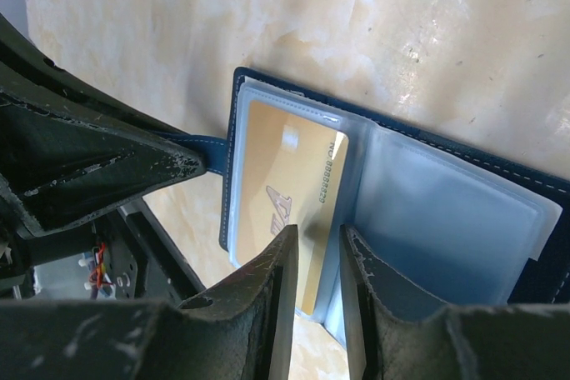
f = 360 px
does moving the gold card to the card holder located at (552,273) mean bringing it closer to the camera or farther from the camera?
Closer

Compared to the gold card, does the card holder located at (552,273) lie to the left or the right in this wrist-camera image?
Right

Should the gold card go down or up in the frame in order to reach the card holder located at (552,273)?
Down

